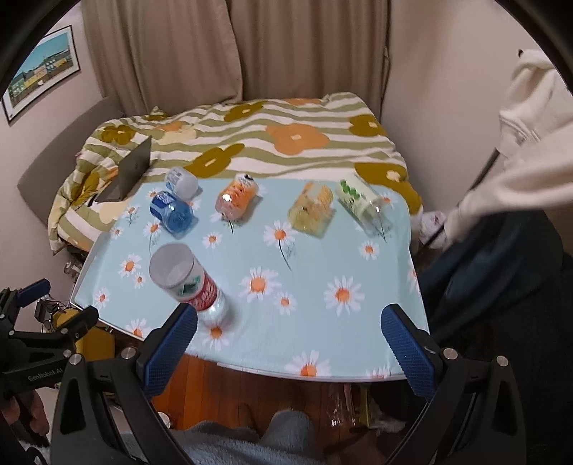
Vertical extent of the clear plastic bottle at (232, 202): 2.4 inches
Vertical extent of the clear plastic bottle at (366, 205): 2.5 inches
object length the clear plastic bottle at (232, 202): 3.7 inches
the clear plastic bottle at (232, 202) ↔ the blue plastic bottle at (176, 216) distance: 4.6 inches
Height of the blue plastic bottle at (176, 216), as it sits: 2.5 inches
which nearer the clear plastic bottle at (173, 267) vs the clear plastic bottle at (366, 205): the clear plastic bottle at (173, 267)
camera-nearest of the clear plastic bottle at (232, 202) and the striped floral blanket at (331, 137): the clear plastic bottle
